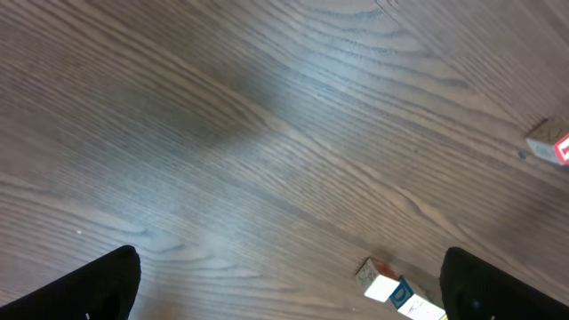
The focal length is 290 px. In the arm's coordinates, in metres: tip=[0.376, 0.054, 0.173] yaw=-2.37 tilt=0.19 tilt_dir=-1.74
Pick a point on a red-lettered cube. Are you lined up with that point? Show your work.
Red-lettered cube: pixel (550, 146)
Going straight down, the gripper lands at: (254, 131)
Offset right in the picture ≈ 0.287 m
Offset up in the picture ≈ -0.017 m
Picture right, in the arm's axes = (cos(yaw), sin(yaw)) = (cos(-2.37), sin(-2.37)) = (-0.717, -0.697)
Picture up, in the arm's axes = (-sin(yaw), cos(yaw)) = (0.697, -0.717)
Move = offset right × picture right + offset up × picture up = 0.287 × (-0.717, -0.697) + (-0.017) × (0.697, -0.717) = (-0.218, -0.188) m
New position = tip + move = (0.376, 0.054) + (-0.218, -0.188) = (0.158, -0.134) m
Distance to move = √((-0.218)² + (-0.188)²) = 0.288 m
Lined up (within 0.02 m)? 0.288 ≥ 0.02, so no
